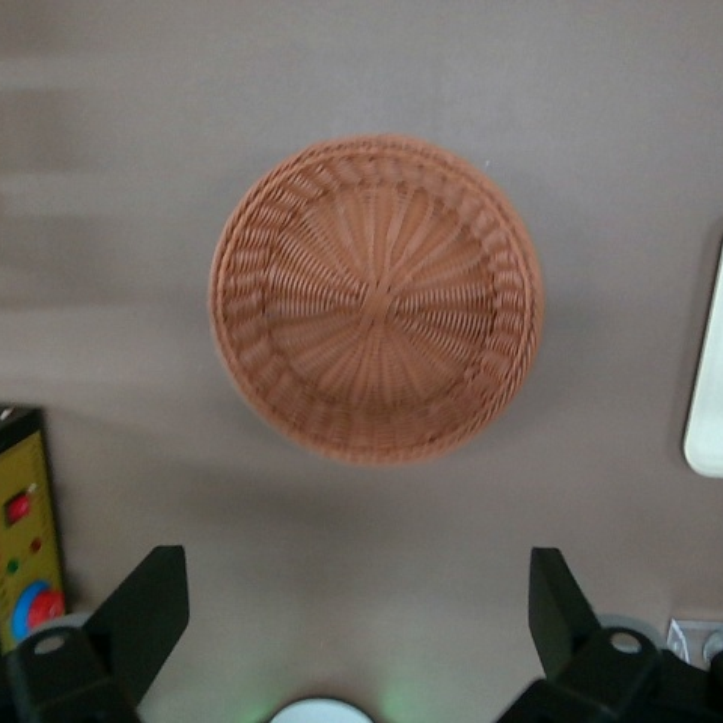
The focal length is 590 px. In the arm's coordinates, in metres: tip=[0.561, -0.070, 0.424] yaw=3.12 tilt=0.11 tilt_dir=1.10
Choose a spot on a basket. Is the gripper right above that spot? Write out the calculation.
Basket: pixel (377, 298)
Spot straight below the gripper: (411, 311)
Error right in the picture ≈ -0.031 m
Error up in the picture ≈ 0.012 m
Picture right, in the arm's axes = (cos(yaw), sin(yaw)) = (cos(3.12), sin(3.12)) = (-1.000, 0.022)
Picture up, in the arm's axes = (-sin(yaw), cos(yaw)) = (-0.022, -1.000)
Move = error right × picture right + error up × picture up = -0.031 × (-1.000, 0.022) + 0.012 × (-0.022, -1.000) = (0.031, -0.013) m
Goal = tip + move = (0.561, -0.070) + (0.031, -0.013) = (0.592, -0.083) m
Distance to move = √(0.031² + (-0.013)²) = 0.034 m
Lined up (within 0.02 m)? 0.034 ≥ 0.02, so no
